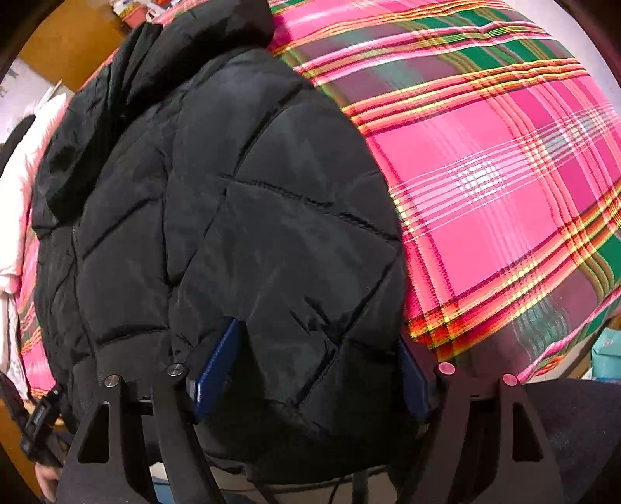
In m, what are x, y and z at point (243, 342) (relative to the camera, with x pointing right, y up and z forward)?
(-0.029, -0.037, 0.100)

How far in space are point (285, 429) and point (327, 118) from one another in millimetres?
143

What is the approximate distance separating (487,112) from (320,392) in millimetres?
205

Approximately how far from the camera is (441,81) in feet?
0.40

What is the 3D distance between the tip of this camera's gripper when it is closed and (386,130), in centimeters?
13.0

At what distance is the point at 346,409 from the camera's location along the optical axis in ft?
0.27

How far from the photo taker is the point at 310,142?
0.10 m

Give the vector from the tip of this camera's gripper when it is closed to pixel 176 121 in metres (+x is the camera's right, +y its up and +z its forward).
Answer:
(-0.097, 0.137, 0.002)

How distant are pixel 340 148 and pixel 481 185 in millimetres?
91

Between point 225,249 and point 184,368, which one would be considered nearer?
point 184,368

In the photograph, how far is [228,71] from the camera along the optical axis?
125 mm

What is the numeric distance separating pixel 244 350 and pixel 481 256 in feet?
0.44

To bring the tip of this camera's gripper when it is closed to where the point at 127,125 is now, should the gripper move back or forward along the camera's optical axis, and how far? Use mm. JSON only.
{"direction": "forward", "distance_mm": 31}

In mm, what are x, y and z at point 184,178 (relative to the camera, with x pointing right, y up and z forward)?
(-73, 48, 121)

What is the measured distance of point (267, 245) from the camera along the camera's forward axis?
10.1 cm

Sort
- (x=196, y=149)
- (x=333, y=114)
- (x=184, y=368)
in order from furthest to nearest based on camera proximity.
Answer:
(x=196, y=149), (x=333, y=114), (x=184, y=368)

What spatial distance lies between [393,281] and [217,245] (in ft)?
0.27

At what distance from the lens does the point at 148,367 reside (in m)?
0.11

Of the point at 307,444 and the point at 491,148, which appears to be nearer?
the point at 307,444

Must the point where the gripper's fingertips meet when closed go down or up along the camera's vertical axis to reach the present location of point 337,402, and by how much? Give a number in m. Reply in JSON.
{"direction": "down", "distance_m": 0.021}

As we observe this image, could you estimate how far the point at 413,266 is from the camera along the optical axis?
118mm

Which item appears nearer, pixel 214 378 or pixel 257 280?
pixel 214 378

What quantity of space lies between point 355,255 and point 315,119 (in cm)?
6.8

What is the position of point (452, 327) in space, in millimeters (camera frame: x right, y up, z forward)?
(78, -37, 109)

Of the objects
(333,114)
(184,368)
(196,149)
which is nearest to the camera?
(184,368)

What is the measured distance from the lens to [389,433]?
0.08 m

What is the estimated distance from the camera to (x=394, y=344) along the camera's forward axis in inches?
3.50
